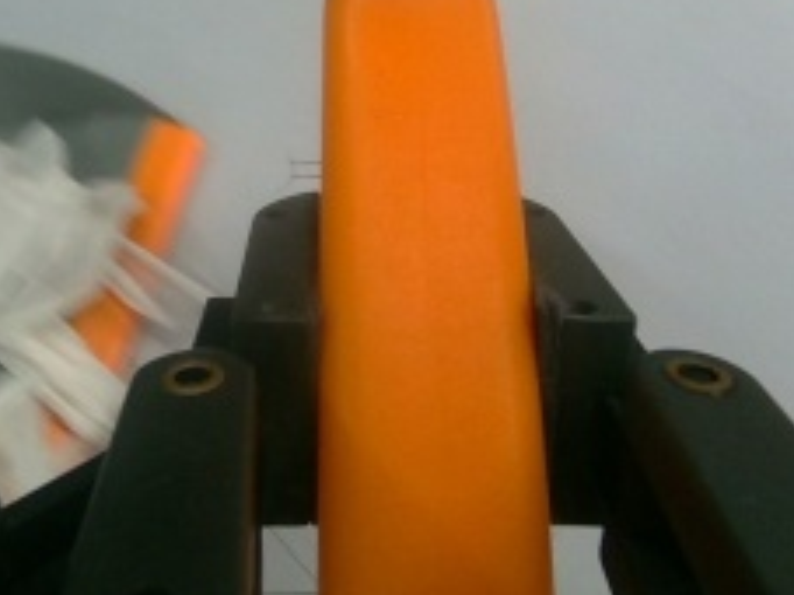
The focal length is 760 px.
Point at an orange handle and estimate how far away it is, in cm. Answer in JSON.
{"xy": [431, 498], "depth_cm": 7.3}
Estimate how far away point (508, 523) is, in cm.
7.2
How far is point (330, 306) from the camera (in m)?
0.083
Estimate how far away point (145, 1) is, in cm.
31.0
